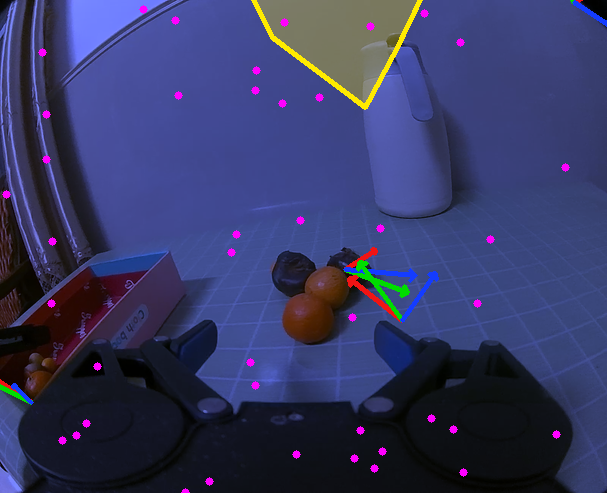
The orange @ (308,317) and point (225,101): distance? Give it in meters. 0.465
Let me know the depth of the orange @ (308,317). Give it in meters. 0.199
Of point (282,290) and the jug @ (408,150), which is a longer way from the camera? jug @ (408,150)
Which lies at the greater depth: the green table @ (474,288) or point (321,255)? point (321,255)
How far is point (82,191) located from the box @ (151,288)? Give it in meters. 0.621
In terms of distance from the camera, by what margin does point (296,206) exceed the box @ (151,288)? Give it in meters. 0.277
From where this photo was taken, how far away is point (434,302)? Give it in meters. 0.217
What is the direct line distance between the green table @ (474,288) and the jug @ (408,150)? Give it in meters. 0.211
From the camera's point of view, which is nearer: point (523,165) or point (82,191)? point (523,165)
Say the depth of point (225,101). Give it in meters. 0.475
